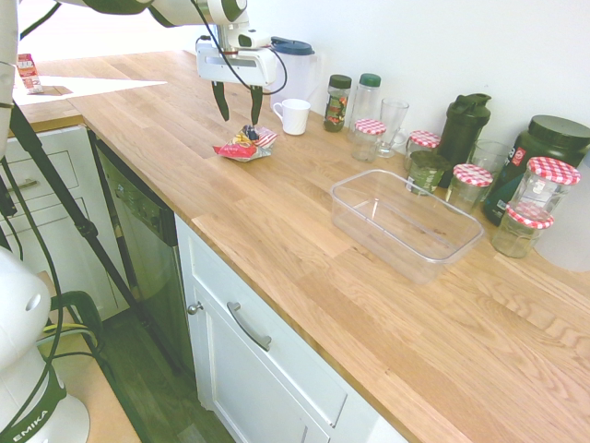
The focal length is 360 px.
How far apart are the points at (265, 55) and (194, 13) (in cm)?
16.3
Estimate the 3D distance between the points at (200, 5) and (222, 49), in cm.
14.0
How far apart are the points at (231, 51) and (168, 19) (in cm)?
14.4
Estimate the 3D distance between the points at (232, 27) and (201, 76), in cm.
16.1
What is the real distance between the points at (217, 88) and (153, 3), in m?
0.246
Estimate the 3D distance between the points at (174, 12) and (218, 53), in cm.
15.6
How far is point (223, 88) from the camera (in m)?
0.863
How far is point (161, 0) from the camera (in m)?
0.631
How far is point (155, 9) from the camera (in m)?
0.646
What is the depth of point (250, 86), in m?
0.812
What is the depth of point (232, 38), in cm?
74.1
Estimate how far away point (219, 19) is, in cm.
66.0
